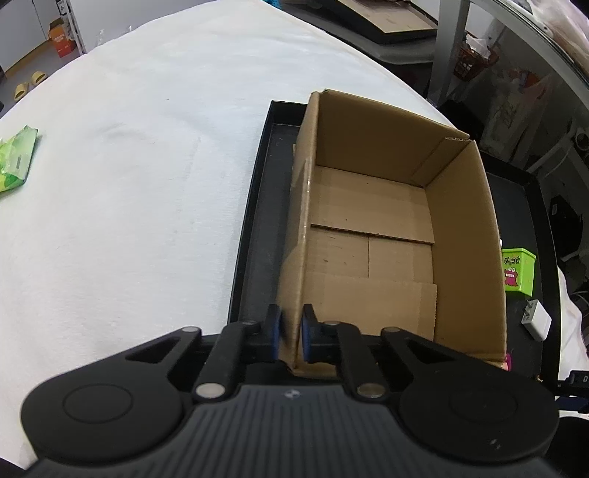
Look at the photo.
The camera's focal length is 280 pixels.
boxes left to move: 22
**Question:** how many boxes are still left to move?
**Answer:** there are 22 boxes left to move.

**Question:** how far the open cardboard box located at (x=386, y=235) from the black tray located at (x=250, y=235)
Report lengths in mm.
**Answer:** 122

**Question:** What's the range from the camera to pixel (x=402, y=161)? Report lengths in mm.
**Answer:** 237

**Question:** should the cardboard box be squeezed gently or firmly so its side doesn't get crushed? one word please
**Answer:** gently

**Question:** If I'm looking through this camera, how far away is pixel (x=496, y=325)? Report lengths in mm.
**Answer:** 144

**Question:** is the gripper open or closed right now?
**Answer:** it's mostly closed, with just a narrow gap between the two fingers where the box's side wall is.

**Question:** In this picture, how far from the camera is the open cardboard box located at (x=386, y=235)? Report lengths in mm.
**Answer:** 239

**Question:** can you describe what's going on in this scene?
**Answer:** a black gripper is at the side wall of an open, empty-looking cardboard box sitting in a black tray. the tray is on a table with a white covering, and a small green container and a little white object are to the right of the box. there's a green packet at the left edge and some clutter in the background.

